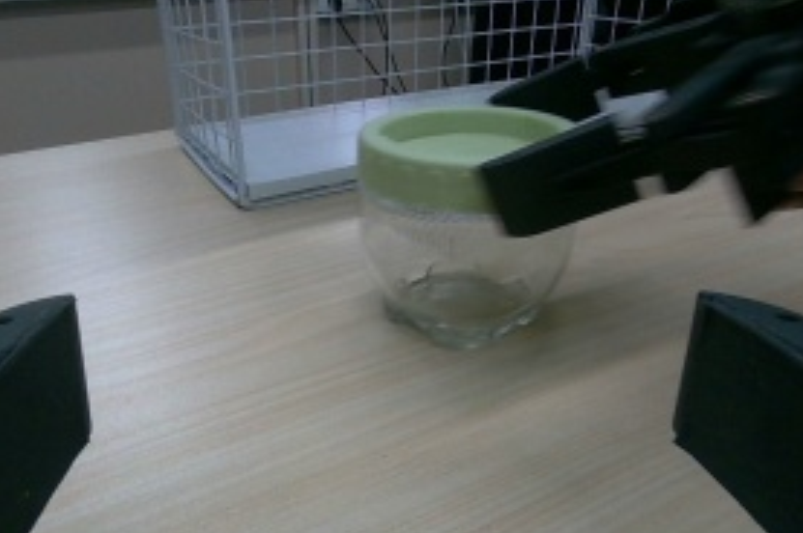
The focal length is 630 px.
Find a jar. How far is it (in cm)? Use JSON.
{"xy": [465, 276], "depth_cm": 21.2}
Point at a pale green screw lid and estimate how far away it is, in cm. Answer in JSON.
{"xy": [404, 175], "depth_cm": 20.5}
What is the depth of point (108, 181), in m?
0.422
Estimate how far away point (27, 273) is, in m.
0.302
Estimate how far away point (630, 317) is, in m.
0.249
